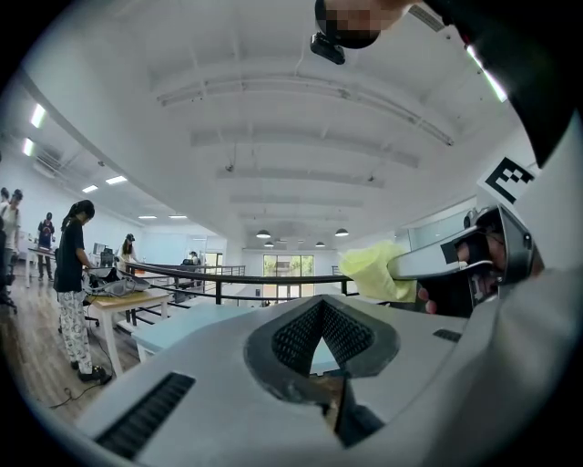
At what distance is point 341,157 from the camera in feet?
11.322

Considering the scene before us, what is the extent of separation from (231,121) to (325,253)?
6.983m

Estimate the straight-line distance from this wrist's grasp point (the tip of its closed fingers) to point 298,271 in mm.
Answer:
7224

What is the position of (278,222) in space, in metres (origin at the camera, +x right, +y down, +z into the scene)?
(-0.567, -0.325, 7.209)

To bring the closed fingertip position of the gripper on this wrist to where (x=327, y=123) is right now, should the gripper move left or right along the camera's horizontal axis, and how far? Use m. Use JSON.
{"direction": "right", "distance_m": 0.811}

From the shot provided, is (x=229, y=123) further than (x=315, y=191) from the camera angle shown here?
No

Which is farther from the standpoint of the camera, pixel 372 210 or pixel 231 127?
pixel 372 210

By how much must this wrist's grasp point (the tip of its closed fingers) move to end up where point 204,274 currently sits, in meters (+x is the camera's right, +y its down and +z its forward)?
(-1.002, 0.489, 1.298)

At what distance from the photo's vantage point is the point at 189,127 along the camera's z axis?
2139mm

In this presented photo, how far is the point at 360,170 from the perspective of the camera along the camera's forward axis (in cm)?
388.5

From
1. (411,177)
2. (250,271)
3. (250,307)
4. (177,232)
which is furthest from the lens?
(250,271)

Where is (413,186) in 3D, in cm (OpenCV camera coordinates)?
(414.0, -138.8, 349.1)

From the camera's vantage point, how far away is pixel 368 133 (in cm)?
250.6

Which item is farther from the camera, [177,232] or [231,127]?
[177,232]

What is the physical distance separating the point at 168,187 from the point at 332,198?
212.80 inches

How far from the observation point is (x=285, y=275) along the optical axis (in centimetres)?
690.6

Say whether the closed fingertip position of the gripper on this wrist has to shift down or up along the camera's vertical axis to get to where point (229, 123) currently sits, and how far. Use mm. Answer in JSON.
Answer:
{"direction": "up", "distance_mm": 2245}

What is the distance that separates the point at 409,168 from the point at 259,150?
181.31 inches

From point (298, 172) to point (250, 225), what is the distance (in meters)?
4.304

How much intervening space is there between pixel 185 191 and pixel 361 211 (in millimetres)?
6749

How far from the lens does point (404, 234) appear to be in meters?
4.590

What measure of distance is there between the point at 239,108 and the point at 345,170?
3.414m

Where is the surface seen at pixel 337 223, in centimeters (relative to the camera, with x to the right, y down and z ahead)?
(262.3, -27.9, 707.6)

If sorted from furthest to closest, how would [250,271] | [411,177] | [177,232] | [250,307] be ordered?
[250,271] > [177,232] > [411,177] > [250,307]

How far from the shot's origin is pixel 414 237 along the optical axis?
4.276 metres

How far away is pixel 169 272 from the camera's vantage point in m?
1.329

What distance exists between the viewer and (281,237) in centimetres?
769.2
